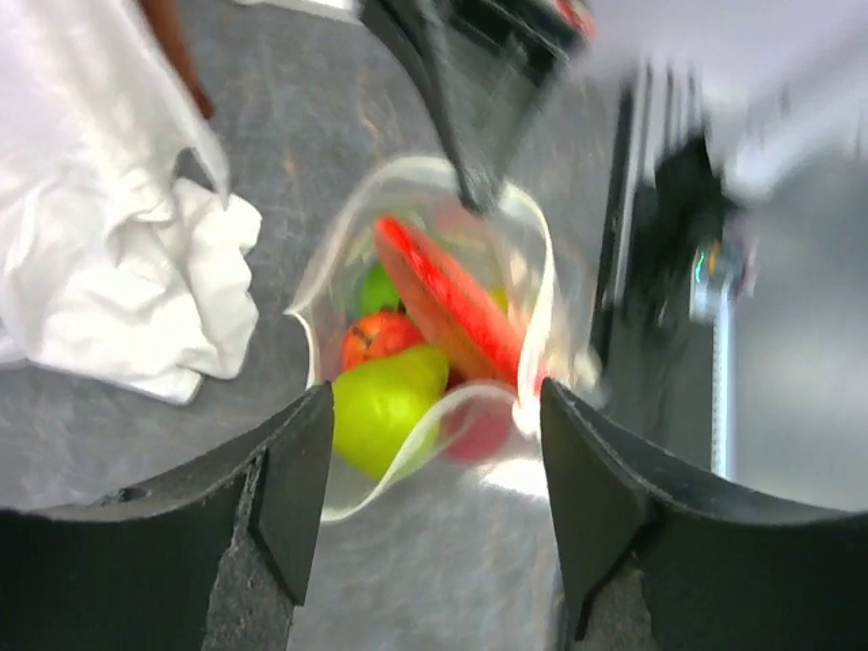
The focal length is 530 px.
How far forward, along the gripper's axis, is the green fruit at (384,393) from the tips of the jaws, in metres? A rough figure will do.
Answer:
About 0.08 m along the axis.
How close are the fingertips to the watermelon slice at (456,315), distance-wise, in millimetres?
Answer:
That's about 139 mm.
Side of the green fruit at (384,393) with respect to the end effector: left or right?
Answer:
Going by the photo, left.
